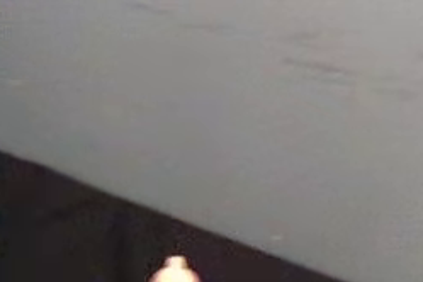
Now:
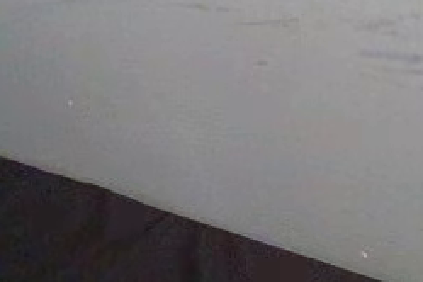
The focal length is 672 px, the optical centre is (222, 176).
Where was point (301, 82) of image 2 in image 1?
[231, 81]
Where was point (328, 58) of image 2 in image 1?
[255, 62]
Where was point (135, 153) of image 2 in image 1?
[76, 135]
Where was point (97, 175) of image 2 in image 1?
[38, 153]
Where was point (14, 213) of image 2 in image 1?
out of view
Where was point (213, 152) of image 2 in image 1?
[148, 138]
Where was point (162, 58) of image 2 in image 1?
[108, 50]
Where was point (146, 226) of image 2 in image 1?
[83, 201]
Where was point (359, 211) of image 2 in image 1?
[272, 197]
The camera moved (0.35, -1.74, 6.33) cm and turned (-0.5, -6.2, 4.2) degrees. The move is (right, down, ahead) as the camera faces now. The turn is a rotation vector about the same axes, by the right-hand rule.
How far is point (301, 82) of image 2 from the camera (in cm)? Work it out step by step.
Same point in image 1: (231, 81)
Lens distortion: small
With the camera's turn undone = (231, 81) rotated by (0.5, 6.2, -4.2) degrees = (297, 71)
Shift in y = 71 − 82 = -11 px
Pixels from centre = 71 − 176 = -105 px
Depth = (focal length × move down − pixels from centre × move ahead) ÷ shift = (672 × (-1.74) − (-105) × 6.33) ÷ (-11) = (-1169.28 − (-664.65)) ÷ (-11) = -504.63 ÷ (-11) = 45.9 cm
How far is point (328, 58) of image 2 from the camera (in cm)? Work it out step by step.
Same point in image 1: (255, 62)
Lens distortion: small
With the camera's turn undone = (255, 62) rotated by (0.5, 6.2, -4.2) degrees = (320, 50)
Shift in x = 320 − 328 = -8 px, too small to triangulate
Depth ≈ 43.4 cm
